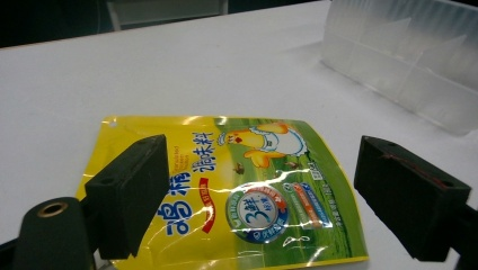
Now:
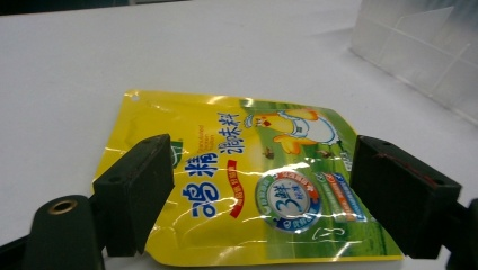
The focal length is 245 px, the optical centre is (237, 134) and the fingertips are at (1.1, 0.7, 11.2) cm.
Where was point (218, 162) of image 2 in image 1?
[190, 181]
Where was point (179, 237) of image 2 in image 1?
[155, 256]
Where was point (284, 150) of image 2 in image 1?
[254, 164]
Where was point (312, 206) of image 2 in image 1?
[280, 216]
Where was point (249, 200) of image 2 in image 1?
[220, 216]
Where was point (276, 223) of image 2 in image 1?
[246, 235]
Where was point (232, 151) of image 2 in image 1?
[204, 169]
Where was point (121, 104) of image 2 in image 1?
[99, 131]
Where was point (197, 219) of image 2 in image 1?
[172, 237]
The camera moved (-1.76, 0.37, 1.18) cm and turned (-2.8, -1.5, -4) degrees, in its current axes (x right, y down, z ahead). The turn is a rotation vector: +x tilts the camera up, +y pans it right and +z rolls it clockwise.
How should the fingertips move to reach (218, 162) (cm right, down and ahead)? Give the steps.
Match in image 1: (190, 181)
Lens distortion: small
With the camera's turn undone = (190, 181) rotated by (2.8, 1.5, 4) degrees = (194, 165)
Disparity in x = 194 - 218 = -24 px
Pixels from centre = 194 - 237 = -43 px
Depth = (focal length * move right - pixels from centre * move ahead) / disparity = (245 * (-1.76) - (-43) * 1.18) / (-24) = (-431.2 - (-50.74)) / (-24) = -380.46 / (-24) = 15.9 cm
Right of the camera = (x - centre x) * depth / focal length = (218 - 237) * 15.9 / 245 = -1.2 cm
Down from the camera = (y - centre y) * depth / focal length = (162 - 134) * 15.9 / 245 = 1.8 cm
Offset = (right, down, depth) - fingertips = (-1.2, 1.8, 15.9) - (1.1, 0.7, 11.2) = (-2.3, 1.1, 4.7) cm
Between the fingers? no
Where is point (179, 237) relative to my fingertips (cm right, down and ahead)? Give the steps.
Match in image 1: (155, 256)
Lens distortion: small
With the camera's turn undone = (155, 256) rotated by (2.8, 1.5, 4) degrees = (156, 235)
Disparity in x = 156 - 179 = -23 px
Pixels from centre = 156 - 237 = -81 px
Depth = (focal length * move right - pixels from centre * move ahead) / disparity = (245 * (-1.76) - (-81) * 1.18) / (-23) = (-431.2 - (-95.58)) / (-23) = -335.62 / (-23) = 14.6 cm
Right of the camera = (x - centre x) * depth / focal length = (179 - 237) * 14.6 / 245 = -3.5 cm
Down from the camera = (y - centre y) * depth / focal length = (237 - 134) * 14.6 / 245 = 6.1 cm
Offset = (right, down, depth) - fingertips = (-3.5, 6.1, 14.6) - (1.1, 0.7, 11.2) = (-4.6, 5.4, 3.4) cm
Between the fingers? no
